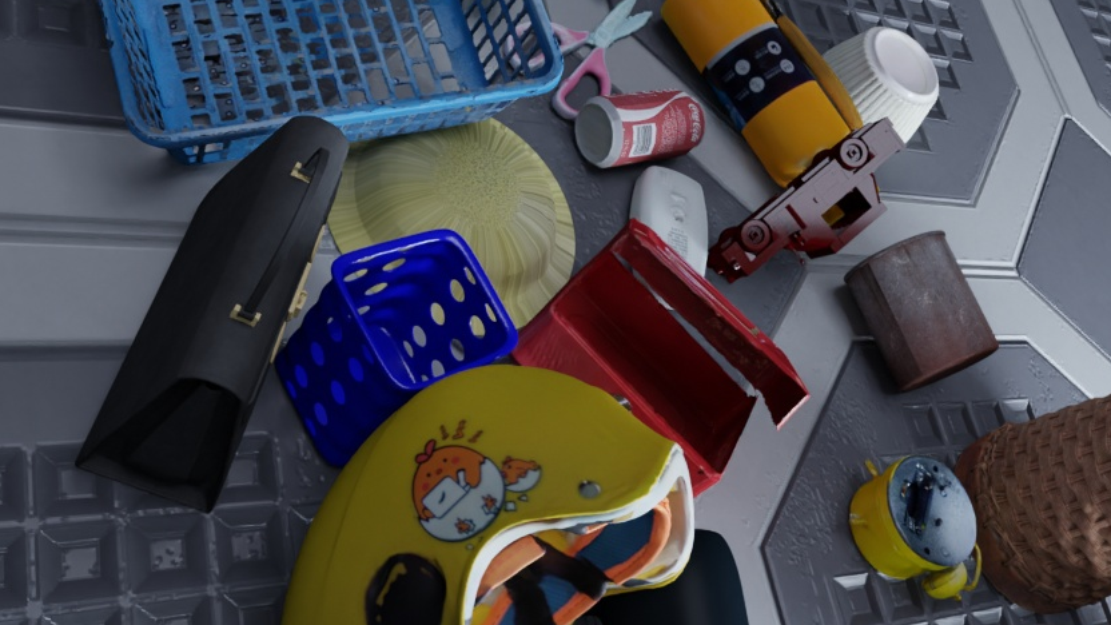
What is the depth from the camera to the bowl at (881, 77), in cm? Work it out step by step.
Edge pixels: (849, 38), (909, 141)
Actual size across the view ≈ 11.1 cm
Size in the image = √((909 - 849)² + (141 - 38)²) = 119 px
Focal length ≈ 1230 px
Distance = focal length × actual size / size in the image = 1230 × 11.1 / 119 = 114.7 cm
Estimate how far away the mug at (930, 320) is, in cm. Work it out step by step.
Edge pixels: (888, 246), (951, 374)
Actual size across the view ≈ 11.7 cm
Size in the image = √((951 - 888)² + (374 - 246)²) = 143 px
Distance = focal length × actual size / size in the image = 1230 × 11.7 / 143 = 100.6 cm
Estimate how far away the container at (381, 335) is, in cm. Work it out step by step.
Edge pixels: (288, 397), (482, 267)
Actual size across the view ≈ 13.2 cm
Size in the image = √((482 - 288)² + (397 - 267)²) = 234 px
Distance = focal length × actual size / size in the image = 1230 × 13.2 / 234 = 69.4 cm
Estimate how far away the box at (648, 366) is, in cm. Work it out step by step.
Edge pixels: (596, 254), (782, 424)
Actual size across the view ≈ 16.5 cm
Size in the image = √((782 - 596)² + (424 - 254)²) = 252 px
Distance = focal length × actual size / size in the image = 1230 × 16.5 / 252 = 80.5 cm
